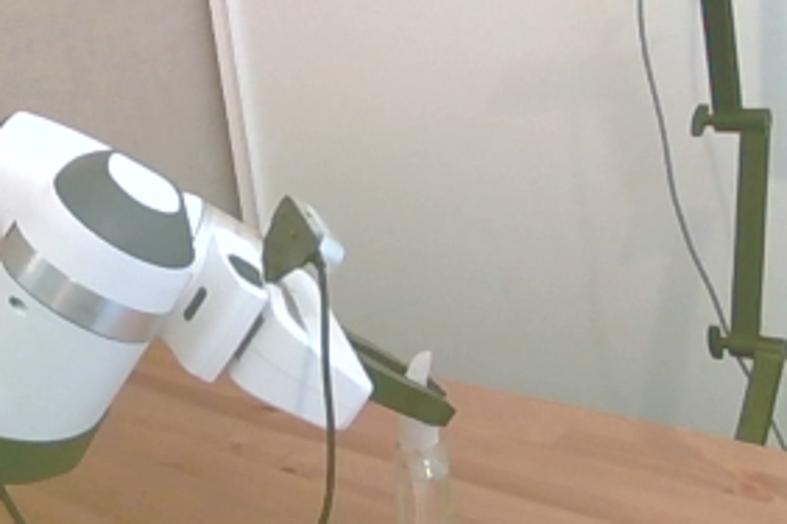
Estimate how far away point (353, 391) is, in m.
0.63
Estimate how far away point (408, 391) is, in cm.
73.2
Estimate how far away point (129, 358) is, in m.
0.58
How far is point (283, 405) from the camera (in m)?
0.63
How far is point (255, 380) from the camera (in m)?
0.63
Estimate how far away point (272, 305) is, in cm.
63.8
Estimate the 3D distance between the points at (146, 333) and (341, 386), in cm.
12.1
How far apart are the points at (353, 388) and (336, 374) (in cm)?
1.3
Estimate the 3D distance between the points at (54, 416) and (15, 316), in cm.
5.7
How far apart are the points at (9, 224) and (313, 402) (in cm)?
19.7
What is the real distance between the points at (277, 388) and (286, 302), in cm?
9.2
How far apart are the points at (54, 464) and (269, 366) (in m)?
0.13
